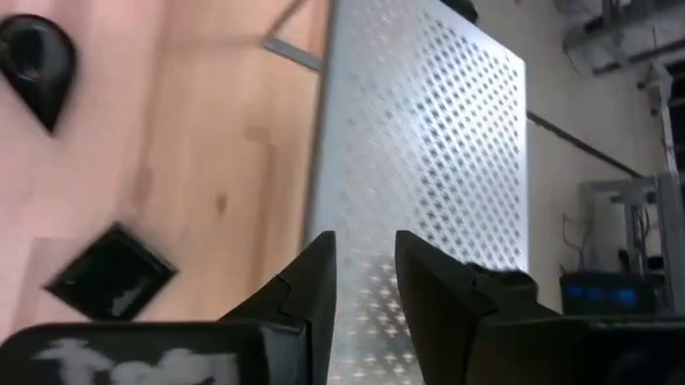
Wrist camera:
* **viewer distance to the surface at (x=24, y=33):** 25cm.
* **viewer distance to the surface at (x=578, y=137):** 250cm.
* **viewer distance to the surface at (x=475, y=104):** 30cm.
